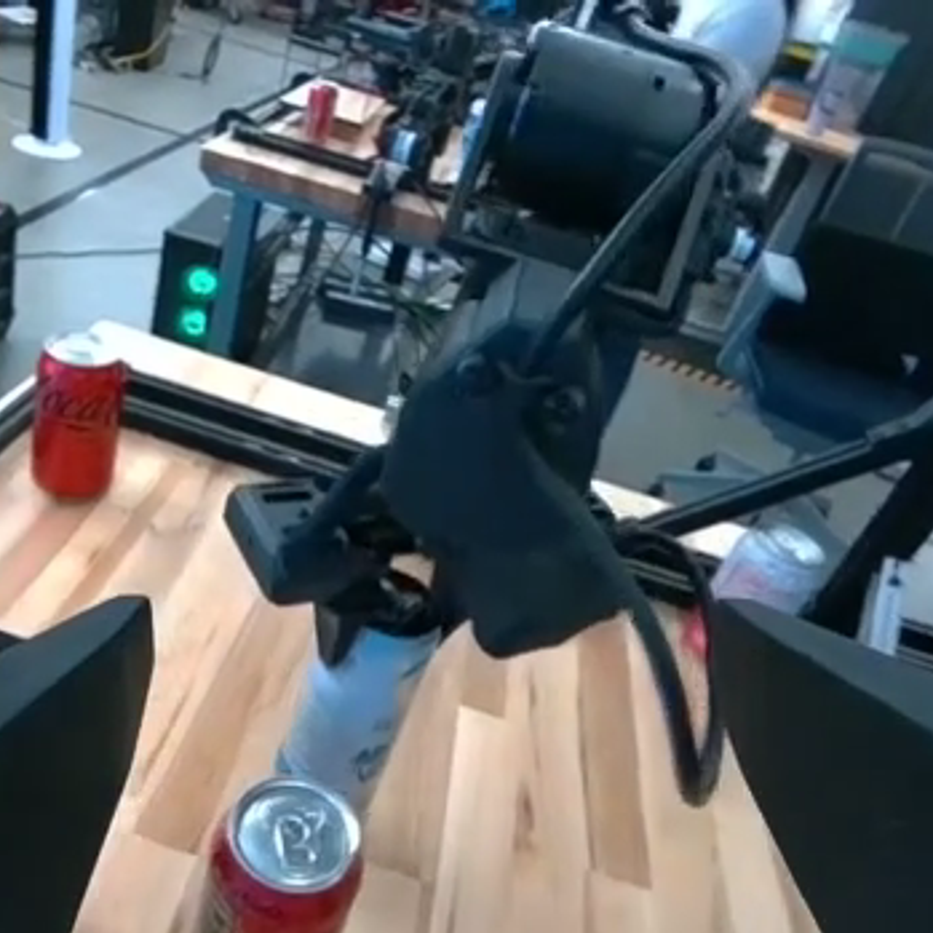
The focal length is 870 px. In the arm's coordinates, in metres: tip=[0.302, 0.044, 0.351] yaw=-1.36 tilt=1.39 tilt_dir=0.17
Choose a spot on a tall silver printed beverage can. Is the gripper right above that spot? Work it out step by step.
Tall silver printed beverage can: at (375, 626)
Going straight down, the gripper lands: below the picture
Gap right in the picture: about 0.035 m
Gap up in the picture: about 0.210 m
Picture right, in the arm's axes = (cos(yaw), sin(yaw)) = (cos(-1.36), sin(-1.36)) = (0.209, -0.978)
Picture up, in the arm's axes = (-sin(yaw), cos(yaw)) = (0.978, 0.209)
Move = gap right * picture right + gap up * picture up = 0.035 * (0.209, -0.978) + 0.210 * (0.978, 0.209) = (0.213, 0.010) m
Target = tip + move = (0.302, 0.044) + (0.213, 0.010) = (0.515, 0.054) m
Length of the move = sqrt(0.213^2 + 0.010^2) = 0.213 m
Lined up (within 0.02 m)? 0.213 >= 0.02, so no
